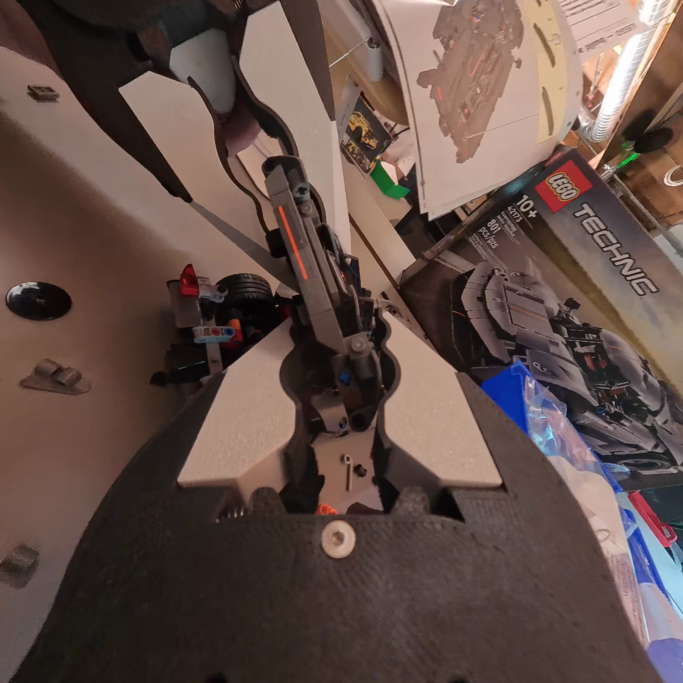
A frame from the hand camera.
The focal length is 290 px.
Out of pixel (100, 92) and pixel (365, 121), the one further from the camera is pixel (365, 121).
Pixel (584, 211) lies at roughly 0.321 m from the camera.
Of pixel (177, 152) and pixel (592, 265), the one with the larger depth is pixel (592, 265).
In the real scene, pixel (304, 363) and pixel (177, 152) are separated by 0.097 m, point to point.
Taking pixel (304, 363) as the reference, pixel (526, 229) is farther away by 0.243 m.
